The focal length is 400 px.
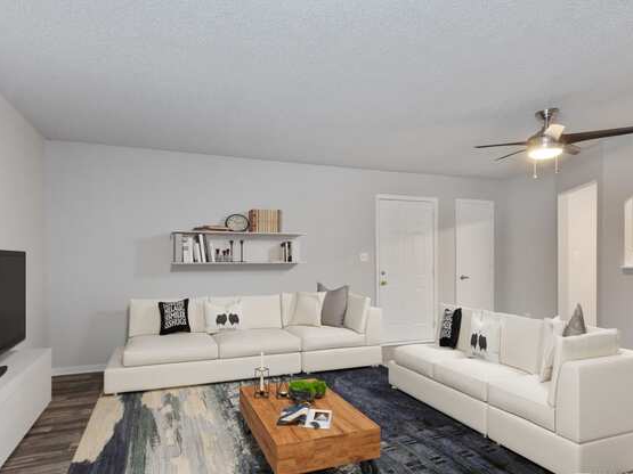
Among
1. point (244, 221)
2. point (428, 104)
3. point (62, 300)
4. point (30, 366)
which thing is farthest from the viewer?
point (244, 221)

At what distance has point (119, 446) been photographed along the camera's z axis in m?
2.59

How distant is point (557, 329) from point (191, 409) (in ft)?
9.03

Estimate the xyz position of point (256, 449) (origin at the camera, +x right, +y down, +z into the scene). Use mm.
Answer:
(-395, 1381, 2606)

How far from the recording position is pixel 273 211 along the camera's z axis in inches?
199

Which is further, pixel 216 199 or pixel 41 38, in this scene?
pixel 216 199

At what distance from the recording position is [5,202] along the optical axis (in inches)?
123

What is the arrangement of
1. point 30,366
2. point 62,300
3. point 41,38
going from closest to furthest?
point 41,38, point 30,366, point 62,300

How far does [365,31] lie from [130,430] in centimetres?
304

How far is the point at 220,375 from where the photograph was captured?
3878 mm

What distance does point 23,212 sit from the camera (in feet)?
11.5

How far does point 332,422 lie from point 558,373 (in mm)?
1311

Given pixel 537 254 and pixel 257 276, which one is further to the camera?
pixel 537 254

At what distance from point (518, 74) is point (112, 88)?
2.89 metres

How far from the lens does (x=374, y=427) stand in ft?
7.56

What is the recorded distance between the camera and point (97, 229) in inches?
173

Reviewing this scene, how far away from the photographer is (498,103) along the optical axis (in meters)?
3.37

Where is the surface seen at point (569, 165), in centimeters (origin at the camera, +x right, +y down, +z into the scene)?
(333, -94, 552)

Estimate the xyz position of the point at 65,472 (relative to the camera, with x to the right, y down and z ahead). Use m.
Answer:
(-1.46, 1.37, 2.28)

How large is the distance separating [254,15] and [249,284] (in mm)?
3514

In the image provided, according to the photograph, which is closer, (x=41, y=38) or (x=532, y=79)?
(x=41, y=38)

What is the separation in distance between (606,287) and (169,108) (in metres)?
4.86

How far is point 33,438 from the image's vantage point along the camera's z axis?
269 centimetres
